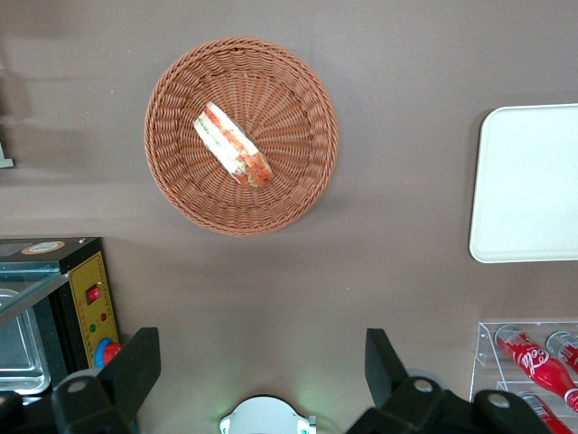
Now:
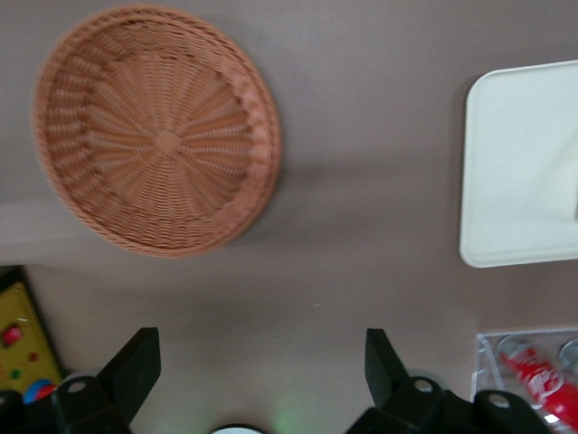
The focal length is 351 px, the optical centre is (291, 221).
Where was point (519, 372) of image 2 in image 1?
[513, 352]
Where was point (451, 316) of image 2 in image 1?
[458, 305]
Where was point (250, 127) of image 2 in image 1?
[312, 136]
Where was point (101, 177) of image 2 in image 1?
[184, 166]
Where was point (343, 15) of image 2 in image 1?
[392, 56]
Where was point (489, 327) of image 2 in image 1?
[490, 316]
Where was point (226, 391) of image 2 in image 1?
[260, 363]
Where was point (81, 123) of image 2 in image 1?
[176, 122]
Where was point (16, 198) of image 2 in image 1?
[107, 179]
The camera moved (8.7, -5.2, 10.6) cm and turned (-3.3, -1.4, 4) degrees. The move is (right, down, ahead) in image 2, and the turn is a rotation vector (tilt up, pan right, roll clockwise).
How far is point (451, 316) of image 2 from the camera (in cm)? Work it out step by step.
Same point in image 1: (458, 305)
Lens distortion: small
With the camera's turn undone = (458, 305) rotated by (3.3, 1.4, -4) degrees = (471, 273)
Parallax in y = 273 - 316 = -43 px
Pixels from centre = 273 - 221 = 52 px
Depth = (focal length * move down - pixels from centre * move ahead) / parallax = (351 * (-5.2) - 52 * 10.6) / (-43) = (-1825.2 - 551.2) / (-43) = -2376.4 / (-43) = 55.3 cm
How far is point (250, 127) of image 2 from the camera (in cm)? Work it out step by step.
Same point in image 1: (312, 136)
Lens distortion: small
With the camera's turn undone = (312, 136) rotated by (3.3, 1.4, -4) degrees = (314, 113)
Parallax in x = 314 - 250 = 64 px
Pixels from centre = 314 - 291 = 23 px
Depth = (focal length * move right - pixels from centre * move ahead) / parallax = (351 * 8.7 - 23 * 10.6) / 64 = (3053.7 - 243.8) / 64 = 2809.9 / 64 = 43.9 cm
